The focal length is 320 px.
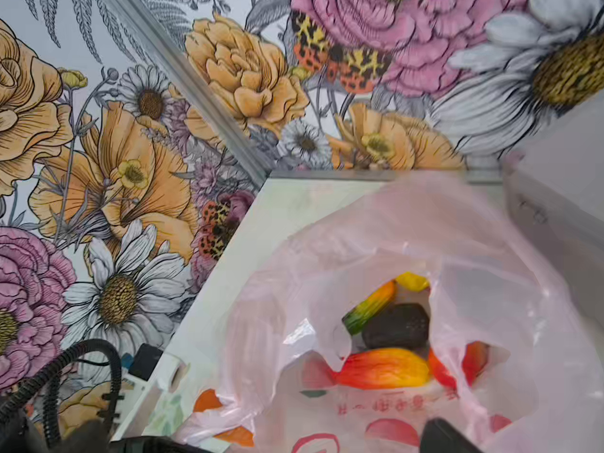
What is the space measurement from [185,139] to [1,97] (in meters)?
0.33

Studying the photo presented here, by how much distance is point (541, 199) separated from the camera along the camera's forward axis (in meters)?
0.30

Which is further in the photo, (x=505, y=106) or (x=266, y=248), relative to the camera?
(x=266, y=248)

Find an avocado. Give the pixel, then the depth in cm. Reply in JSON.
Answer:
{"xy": [395, 328], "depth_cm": 40.8}

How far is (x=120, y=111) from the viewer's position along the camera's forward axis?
0.62m

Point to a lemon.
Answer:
[412, 280]

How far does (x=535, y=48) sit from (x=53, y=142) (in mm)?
710

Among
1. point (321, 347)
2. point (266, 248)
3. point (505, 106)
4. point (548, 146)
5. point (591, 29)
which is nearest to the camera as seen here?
point (321, 347)

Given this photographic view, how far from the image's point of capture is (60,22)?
21.29 inches

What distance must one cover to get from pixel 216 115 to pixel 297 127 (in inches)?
8.41

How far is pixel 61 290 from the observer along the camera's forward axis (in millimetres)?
569

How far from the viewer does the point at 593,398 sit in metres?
0.23

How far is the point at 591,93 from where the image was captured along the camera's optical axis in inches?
15.69

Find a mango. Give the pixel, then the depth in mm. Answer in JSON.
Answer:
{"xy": [385, 370], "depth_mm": 387}

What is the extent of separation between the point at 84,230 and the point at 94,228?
1.8cm

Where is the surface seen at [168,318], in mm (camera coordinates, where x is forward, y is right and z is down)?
(741, -330, 212)

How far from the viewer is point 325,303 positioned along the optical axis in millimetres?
279

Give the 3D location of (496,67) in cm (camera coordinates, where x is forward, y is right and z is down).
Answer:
(42.1, 22.0, -17.0)

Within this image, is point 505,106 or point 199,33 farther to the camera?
point 199,33

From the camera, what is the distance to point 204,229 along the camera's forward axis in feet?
2.60
